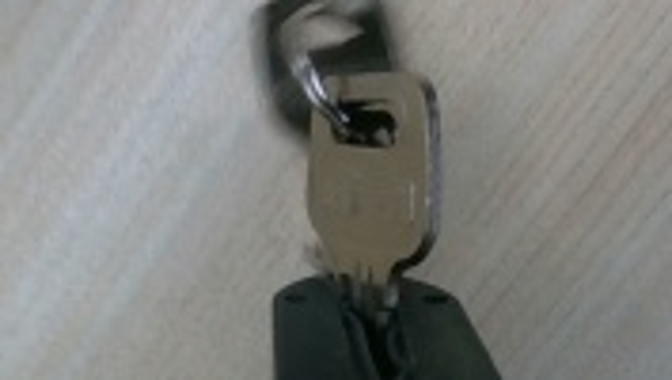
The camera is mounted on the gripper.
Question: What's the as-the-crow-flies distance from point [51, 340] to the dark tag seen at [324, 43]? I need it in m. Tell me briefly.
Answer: Estimated: 0.062 m.

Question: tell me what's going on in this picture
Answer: a gripper at the bottom is pinching a metal key by its narrow end, with the wide head pointing up. a metal ring through the hole in the head links it to a blurry dark object. behind it is a pale surface with streaks like wood grain.

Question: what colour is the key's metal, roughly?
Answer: silver

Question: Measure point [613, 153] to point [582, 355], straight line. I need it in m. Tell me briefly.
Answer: My estimate is 0.030 m.

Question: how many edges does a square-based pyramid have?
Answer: eight edges

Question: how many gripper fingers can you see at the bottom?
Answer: two fingers

